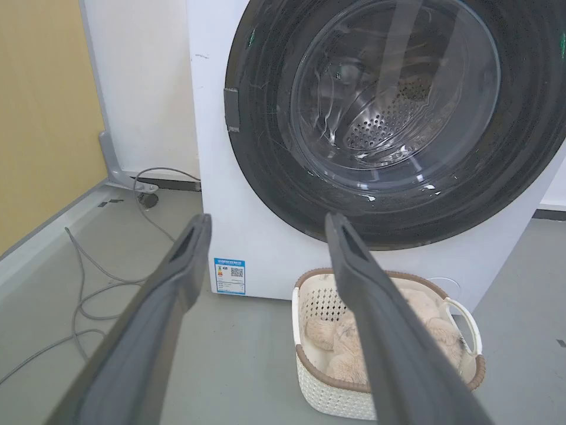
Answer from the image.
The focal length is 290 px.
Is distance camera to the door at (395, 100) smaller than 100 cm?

Yes

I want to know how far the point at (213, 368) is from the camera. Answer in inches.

Approximately 22.8 in.

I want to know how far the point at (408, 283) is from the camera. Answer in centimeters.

59.6 cm from the camera.

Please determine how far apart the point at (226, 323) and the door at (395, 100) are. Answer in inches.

I get 22.7 in.

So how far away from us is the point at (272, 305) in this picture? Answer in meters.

Close to 0.713 m.

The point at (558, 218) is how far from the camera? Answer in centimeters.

I'd say 108.7 cm.

